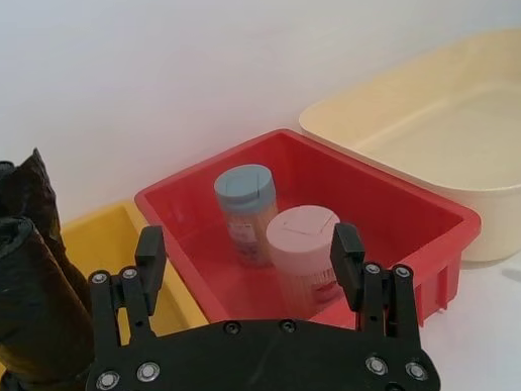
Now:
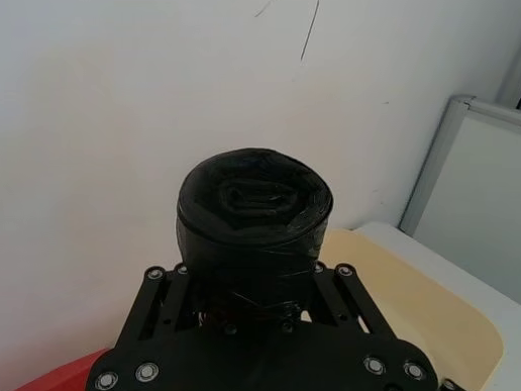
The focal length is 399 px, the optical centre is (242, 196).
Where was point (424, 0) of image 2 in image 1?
out of view
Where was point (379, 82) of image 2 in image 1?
out of view
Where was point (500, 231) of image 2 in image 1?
out of view
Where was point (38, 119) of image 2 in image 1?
out of view
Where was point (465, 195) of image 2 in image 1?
out of view
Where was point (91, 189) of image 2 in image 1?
[226, 4]
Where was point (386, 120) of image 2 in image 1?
out of view
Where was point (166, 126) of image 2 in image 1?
out of view
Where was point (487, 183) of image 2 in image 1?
out of view
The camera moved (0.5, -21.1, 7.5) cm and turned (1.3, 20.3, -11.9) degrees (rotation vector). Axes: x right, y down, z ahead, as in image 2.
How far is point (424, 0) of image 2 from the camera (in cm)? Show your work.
Same point in image 1: out of view, so can't triangulate
Depth ≈ 53.6 cm
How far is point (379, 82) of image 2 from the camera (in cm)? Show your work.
Same point in image 1: out of view, so can't triangulate
Depth ≈ 56.1 cm
